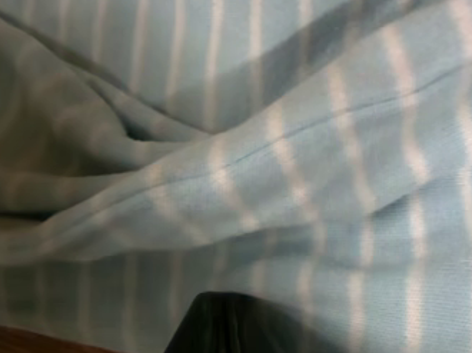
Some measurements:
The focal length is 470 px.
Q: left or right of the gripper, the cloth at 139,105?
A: Left, judging by the image.
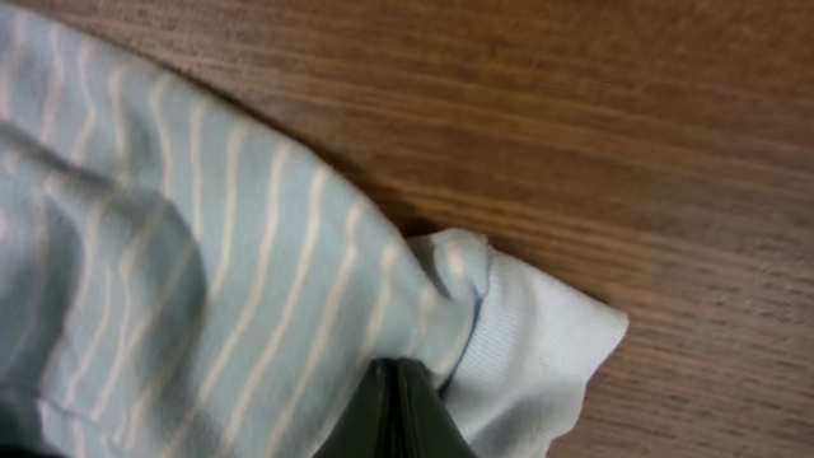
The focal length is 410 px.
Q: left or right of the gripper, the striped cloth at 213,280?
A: Left, judging by the image.
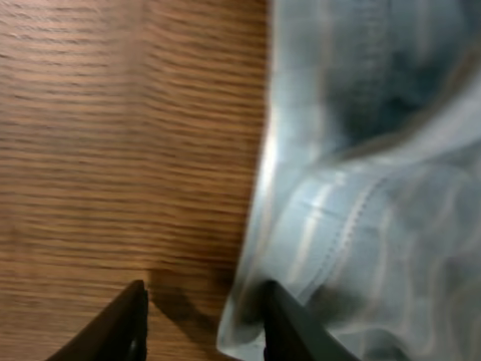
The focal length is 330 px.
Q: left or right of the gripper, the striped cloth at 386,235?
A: Right, judging by the image.
